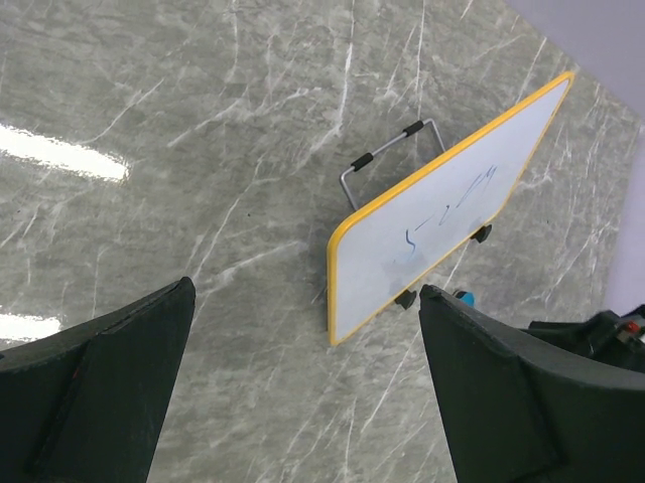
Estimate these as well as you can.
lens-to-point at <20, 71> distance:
294 millimeters
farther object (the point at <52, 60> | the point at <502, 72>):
The point at <502, 72>
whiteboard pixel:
<443, 216>
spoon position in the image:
Not visible
